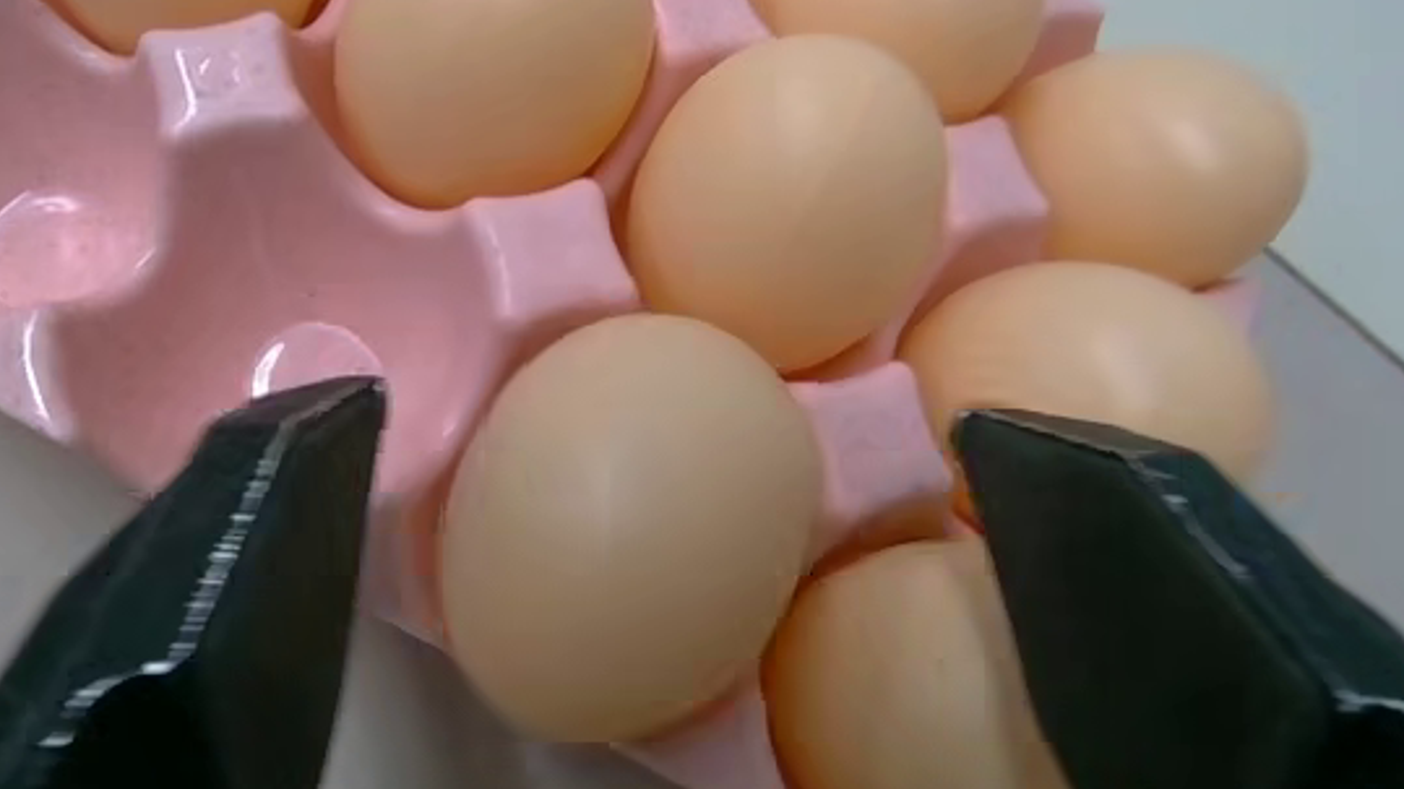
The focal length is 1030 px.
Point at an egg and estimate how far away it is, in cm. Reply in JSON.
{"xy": [631, 527], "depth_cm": 9.7}
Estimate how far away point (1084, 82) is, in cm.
14.8
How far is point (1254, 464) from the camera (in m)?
0.122
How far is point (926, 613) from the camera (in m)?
0.109
